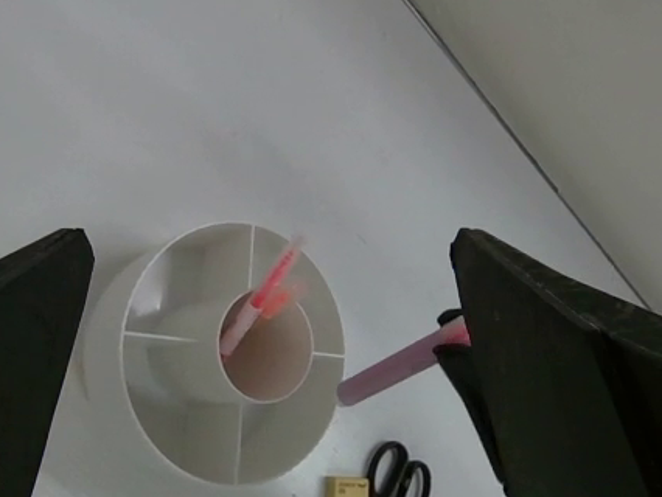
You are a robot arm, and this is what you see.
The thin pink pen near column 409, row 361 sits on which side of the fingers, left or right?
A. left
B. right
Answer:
B
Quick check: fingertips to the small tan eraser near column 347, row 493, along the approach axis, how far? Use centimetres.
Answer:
1.8 centimetres.
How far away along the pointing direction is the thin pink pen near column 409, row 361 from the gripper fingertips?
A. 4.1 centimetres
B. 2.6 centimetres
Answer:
B
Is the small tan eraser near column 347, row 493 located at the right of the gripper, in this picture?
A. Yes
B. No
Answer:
A
